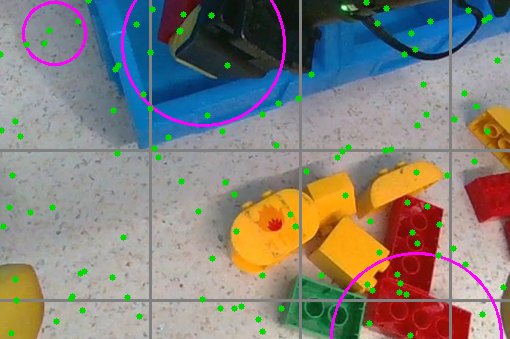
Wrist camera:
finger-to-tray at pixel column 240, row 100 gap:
0.240 m
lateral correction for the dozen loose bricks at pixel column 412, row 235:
right by 0.101 m
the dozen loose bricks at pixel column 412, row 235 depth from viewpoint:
0.331 m
